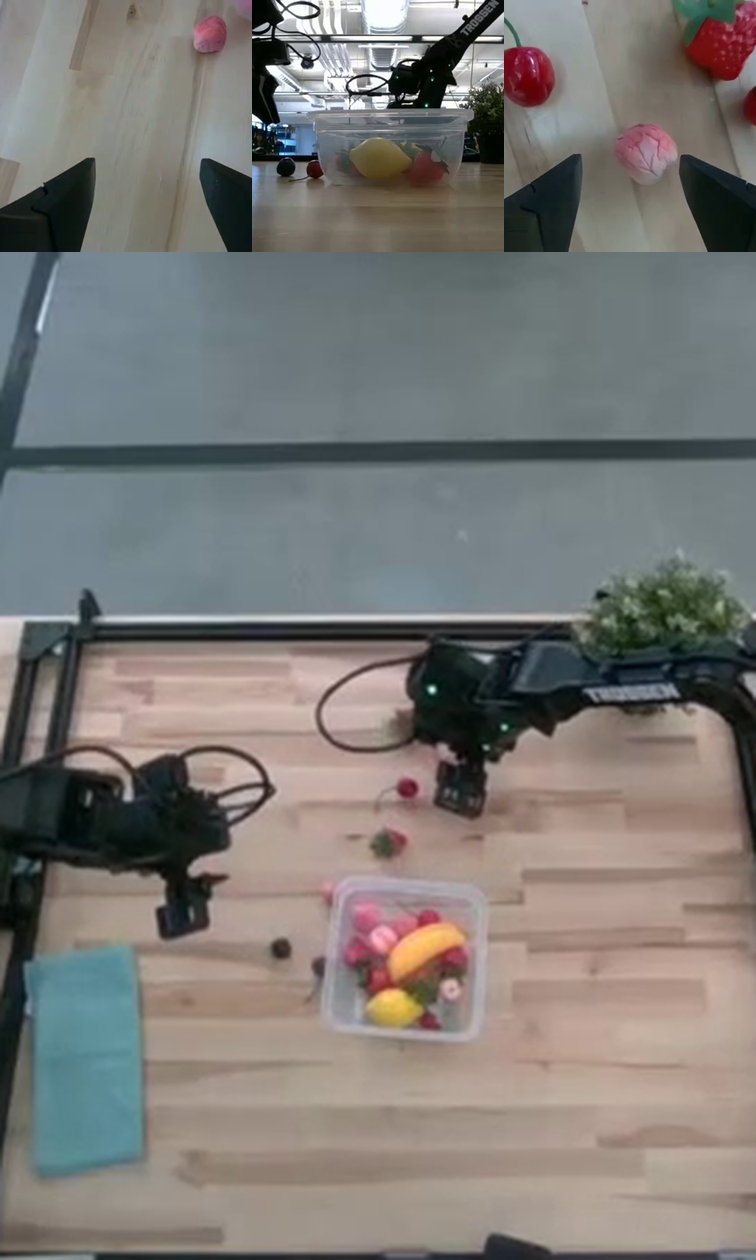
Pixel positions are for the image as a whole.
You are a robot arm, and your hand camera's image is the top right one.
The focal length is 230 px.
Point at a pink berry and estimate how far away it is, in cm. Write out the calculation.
Pixel: (646, 152)
Edges: (623, 132), (665, 170)
Span in pixels = √((665 - 623)² + (170 - 132)²) = 57 px
Physical span ≈ 2.5 cm
Depth = focal length · physical span / span in pixels = 230 · 2.5 / 57 = 10.1 cm
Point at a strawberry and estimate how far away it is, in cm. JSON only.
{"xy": [725, 35], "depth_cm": 9.0}
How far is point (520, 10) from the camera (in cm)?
11.3
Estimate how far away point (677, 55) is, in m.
0.12
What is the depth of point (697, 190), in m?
0.09
